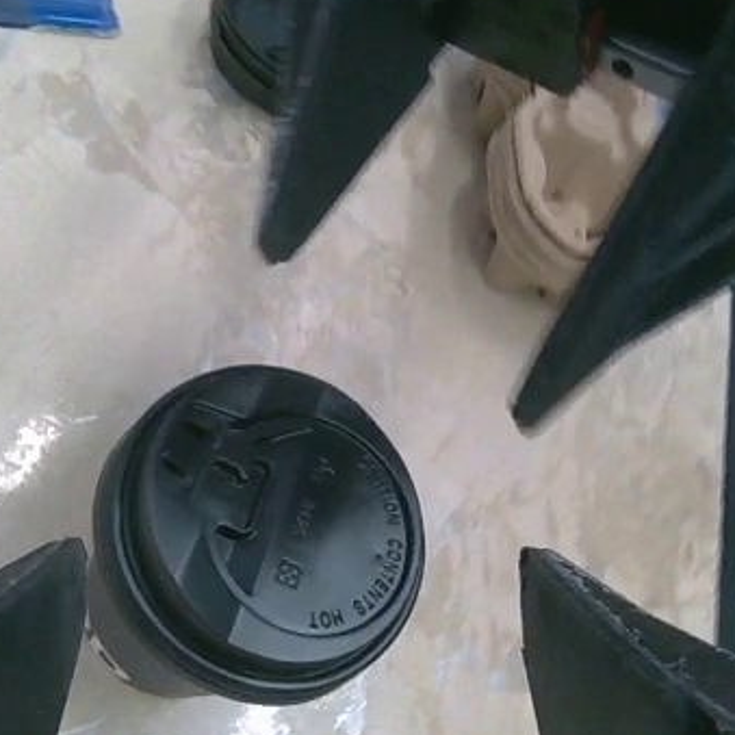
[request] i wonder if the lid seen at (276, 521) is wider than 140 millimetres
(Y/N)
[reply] N
